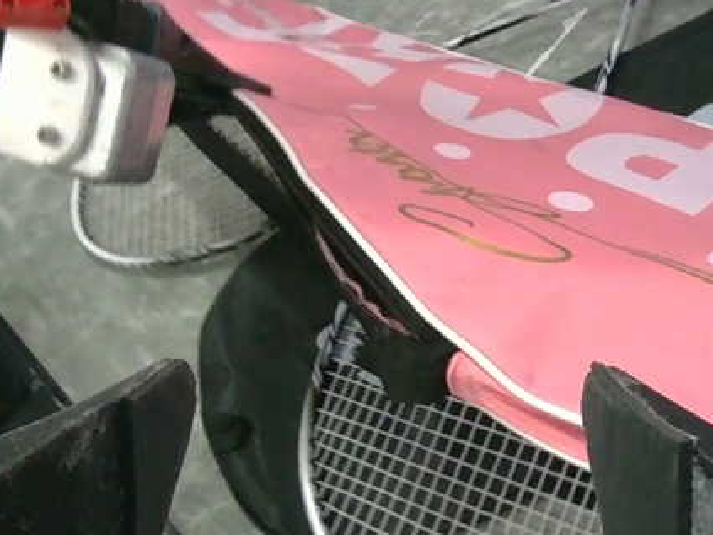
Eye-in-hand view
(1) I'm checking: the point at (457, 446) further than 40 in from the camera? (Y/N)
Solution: N
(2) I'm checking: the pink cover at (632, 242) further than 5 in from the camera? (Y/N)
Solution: Y
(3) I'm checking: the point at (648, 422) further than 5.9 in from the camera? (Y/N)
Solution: N
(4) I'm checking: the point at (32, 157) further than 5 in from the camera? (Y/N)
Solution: Y
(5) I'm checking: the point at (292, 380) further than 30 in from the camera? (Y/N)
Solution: N
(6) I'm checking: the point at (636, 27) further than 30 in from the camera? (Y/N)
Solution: N
